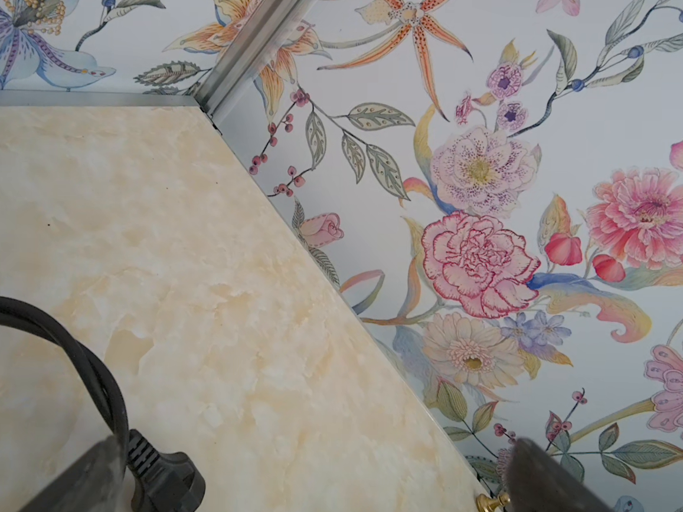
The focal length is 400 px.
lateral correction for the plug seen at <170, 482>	3.2 inches left
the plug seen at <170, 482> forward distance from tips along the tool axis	3.1 inches
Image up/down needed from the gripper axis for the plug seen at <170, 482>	down
